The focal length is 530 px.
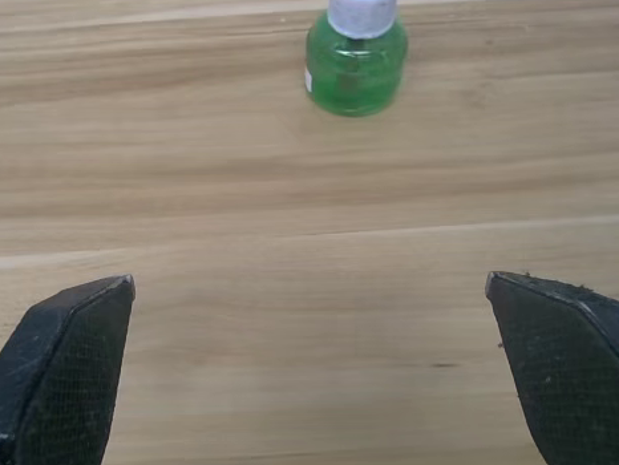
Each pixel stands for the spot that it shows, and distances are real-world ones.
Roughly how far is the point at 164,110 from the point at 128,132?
0.064 ft

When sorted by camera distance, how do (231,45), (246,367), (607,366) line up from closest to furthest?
1. (607,366)
2. (246,367)
3. (231,45)

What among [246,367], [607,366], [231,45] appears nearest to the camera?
[607,366]

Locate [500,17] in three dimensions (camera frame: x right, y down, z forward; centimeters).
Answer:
(9.9, -11.2, 28.1)

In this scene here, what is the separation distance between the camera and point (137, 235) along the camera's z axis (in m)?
0.21

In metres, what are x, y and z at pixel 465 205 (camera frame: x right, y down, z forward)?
(0.064, -0.011, 0.222)

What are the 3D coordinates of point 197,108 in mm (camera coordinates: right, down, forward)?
(-53, -58, 242)

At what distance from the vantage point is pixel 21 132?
0.771 ft

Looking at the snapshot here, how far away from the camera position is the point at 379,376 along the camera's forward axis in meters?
0.18

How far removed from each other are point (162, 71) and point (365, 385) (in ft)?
0.58

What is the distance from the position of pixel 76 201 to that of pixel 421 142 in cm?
15.3

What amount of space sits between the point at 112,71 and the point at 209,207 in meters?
0.10

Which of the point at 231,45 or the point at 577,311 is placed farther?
the point at 231,45

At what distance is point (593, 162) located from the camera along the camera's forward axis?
0.781 feet

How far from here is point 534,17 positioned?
283mm

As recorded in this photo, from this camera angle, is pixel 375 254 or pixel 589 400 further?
pixel 375 254

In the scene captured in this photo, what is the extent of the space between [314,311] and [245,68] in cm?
12.8

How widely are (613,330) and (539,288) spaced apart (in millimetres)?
16

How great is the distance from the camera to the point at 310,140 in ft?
0.77

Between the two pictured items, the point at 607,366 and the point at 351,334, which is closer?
the point at 607,366

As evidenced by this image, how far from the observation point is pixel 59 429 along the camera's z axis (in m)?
0.06

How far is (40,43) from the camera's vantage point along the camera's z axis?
10.36 inches

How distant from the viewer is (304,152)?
0.23m
